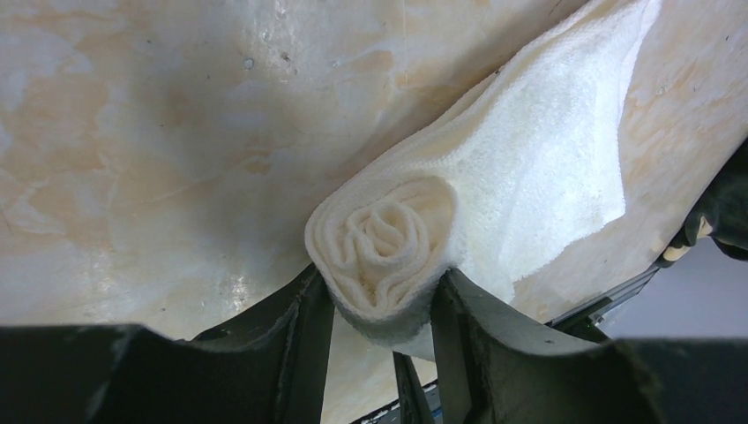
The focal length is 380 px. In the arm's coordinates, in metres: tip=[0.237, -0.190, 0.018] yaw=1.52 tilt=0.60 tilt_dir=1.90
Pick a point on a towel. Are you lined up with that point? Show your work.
Towel: at (547, 169)
Where the gripper would land if lowered vertically: (380, 261)
Offset right in the picture ≈ 0.095 m
Offset up in the picture ≈ 0.012 m
Picture right, in the arm's axes = (cos(yaw), sin(yaw)) = (cos(1.52), sin(1.52)) = (0.051, 0.999)
Picture up, in the arm's axes = (-sin(yaw), cos(yaw)) = (-0.999, 0.051)
Move = offset right × picture right + offset up × picture up = 0.095 × (0.051, 0.999) + 0.012 × (-0.999, 0.051) = (-0.007, 0.096) m
Goal = tip + move = (0.237, -0.190) + (-0.007, 0.096) = (0.230, -0.094) m
Distance to move = √((-0.007)² + 0.096²) = 0.096 m
Lined up (within 0.02 m)? 0.096 ≥ 0.02, so no
